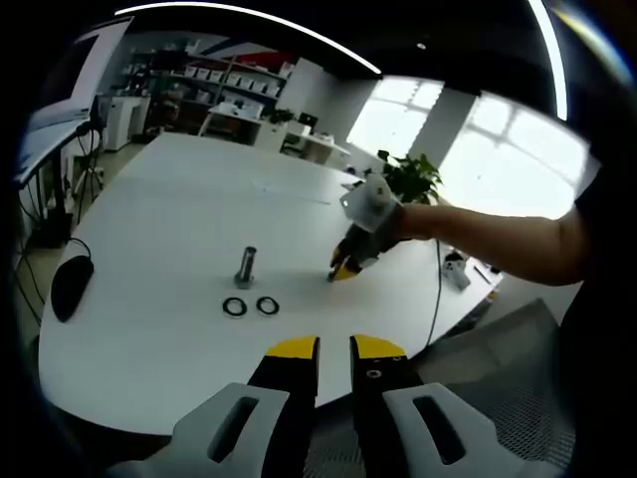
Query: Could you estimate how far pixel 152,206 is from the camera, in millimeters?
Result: 334 millimeters
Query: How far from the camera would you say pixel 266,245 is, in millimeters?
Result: 417 millimeters
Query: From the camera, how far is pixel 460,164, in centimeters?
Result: 256.5 centimeters
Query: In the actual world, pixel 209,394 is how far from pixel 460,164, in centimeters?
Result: 344.3 centimeters
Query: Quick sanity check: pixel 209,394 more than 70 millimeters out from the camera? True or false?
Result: true
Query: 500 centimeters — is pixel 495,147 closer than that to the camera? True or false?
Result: true
